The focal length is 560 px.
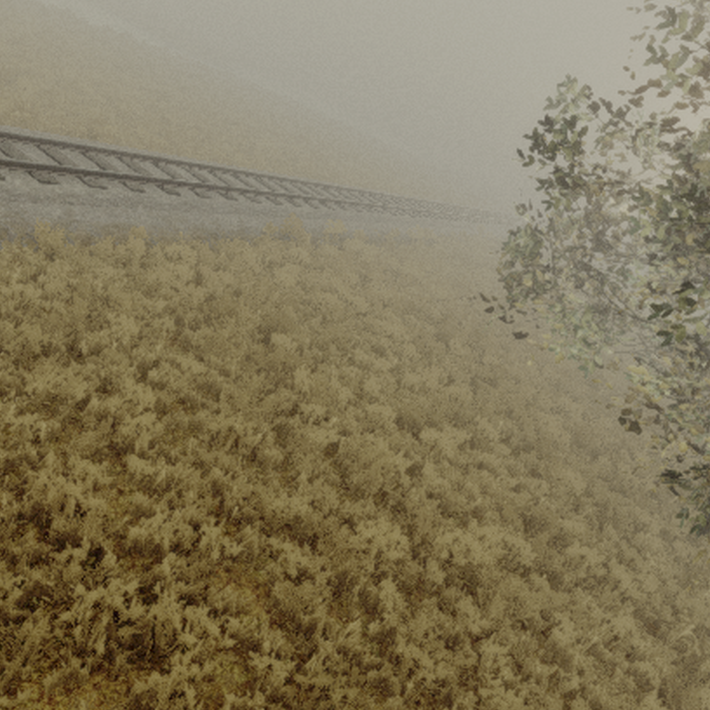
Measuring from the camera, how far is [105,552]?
577 centimetres

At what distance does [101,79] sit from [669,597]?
84.8 feet

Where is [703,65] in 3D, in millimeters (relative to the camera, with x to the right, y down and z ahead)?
(4095, -3406, 6137)

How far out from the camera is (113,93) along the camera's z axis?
21.2 metres

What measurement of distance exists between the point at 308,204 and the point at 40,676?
54.4 ft

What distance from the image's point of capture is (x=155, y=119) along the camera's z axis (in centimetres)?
2063

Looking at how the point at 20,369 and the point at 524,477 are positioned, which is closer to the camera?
the point at 20,369

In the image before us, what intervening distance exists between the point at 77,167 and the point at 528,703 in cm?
1253

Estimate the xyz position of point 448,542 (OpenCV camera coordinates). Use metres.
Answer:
(1.27, 2.49, 7.69)

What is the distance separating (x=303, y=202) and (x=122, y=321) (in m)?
12.0

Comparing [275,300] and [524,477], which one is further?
[275,300]

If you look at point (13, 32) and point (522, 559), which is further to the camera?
point (13, 32)

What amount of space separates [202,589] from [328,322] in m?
7.47

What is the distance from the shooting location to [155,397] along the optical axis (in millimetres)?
7349

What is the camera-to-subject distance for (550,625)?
801 centimetres

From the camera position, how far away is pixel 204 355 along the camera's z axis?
9537mm

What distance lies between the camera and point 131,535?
236 inches

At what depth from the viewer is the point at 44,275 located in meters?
9.42

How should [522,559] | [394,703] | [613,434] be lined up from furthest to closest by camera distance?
[613,434] > [522,559] > [394,703]

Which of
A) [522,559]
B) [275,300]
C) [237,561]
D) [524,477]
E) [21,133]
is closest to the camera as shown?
[237,561]

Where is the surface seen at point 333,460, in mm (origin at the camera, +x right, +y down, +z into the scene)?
(-326, 1623, 8948)

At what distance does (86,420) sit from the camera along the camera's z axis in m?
6.97

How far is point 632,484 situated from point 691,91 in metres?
8.44
